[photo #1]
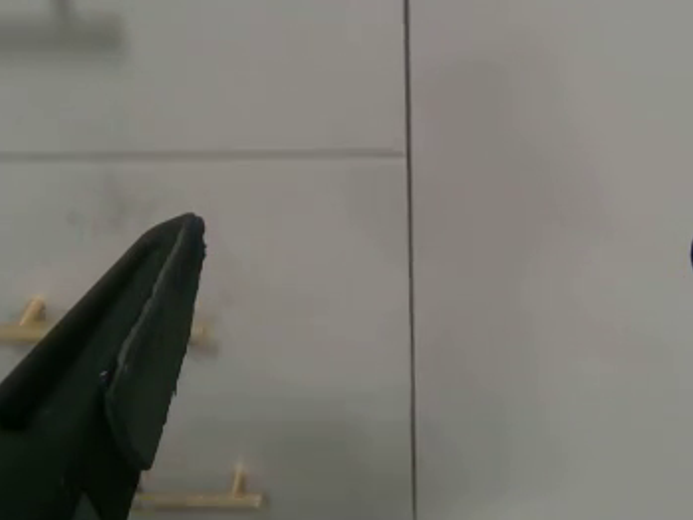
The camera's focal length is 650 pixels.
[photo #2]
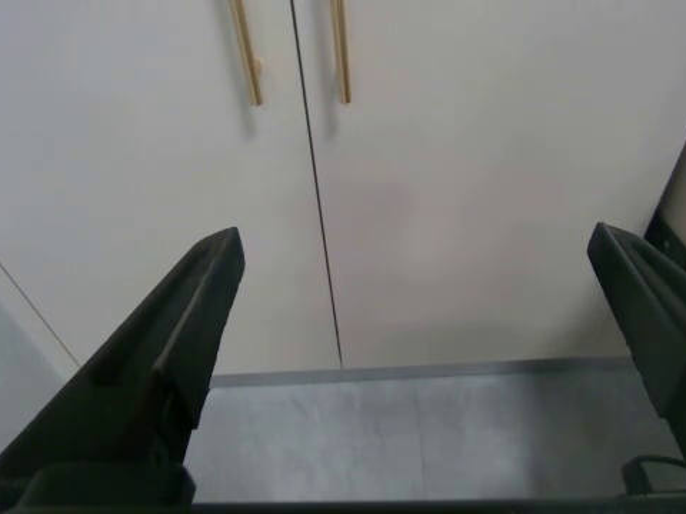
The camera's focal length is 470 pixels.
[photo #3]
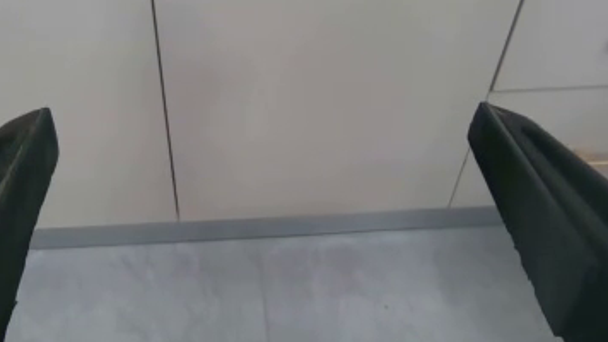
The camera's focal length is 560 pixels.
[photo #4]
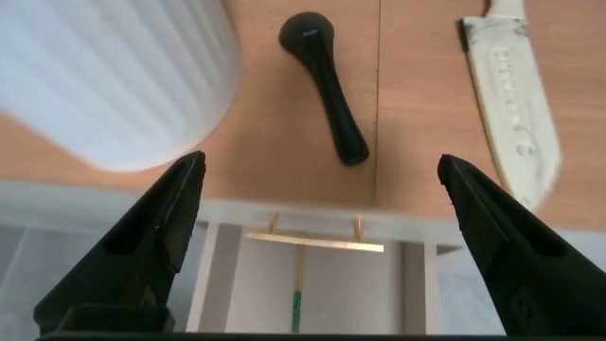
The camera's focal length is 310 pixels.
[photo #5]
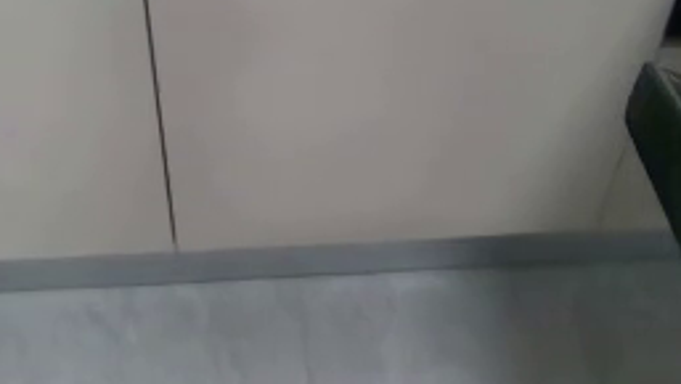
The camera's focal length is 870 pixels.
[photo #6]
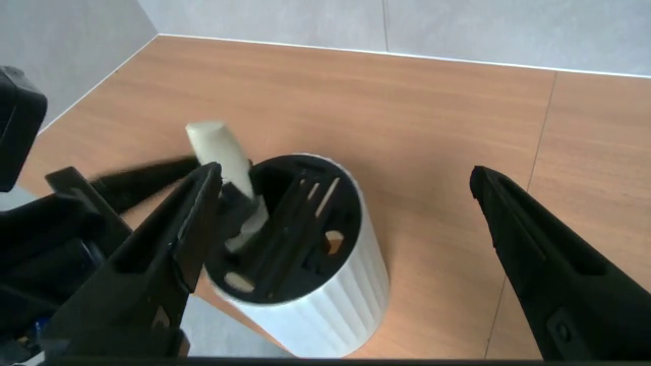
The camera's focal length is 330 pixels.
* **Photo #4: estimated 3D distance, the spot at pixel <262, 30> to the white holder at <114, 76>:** 0.173 meters
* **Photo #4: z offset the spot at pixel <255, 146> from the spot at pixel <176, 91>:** 0.062 meters
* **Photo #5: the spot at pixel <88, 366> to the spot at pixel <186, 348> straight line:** 0.102 meters
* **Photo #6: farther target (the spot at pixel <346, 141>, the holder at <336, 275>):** The spot at pixel <346, 141>
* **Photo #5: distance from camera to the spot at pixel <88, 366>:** 0.871 meters
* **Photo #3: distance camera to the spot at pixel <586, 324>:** 0.093 meters
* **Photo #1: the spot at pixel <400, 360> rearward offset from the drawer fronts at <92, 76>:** 0.161 meters
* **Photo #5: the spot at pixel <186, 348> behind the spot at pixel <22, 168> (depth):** 0.167 meters
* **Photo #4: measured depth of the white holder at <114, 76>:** 0.163 meters
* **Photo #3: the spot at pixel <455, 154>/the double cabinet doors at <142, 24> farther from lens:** The spot at pixel <455, 154>
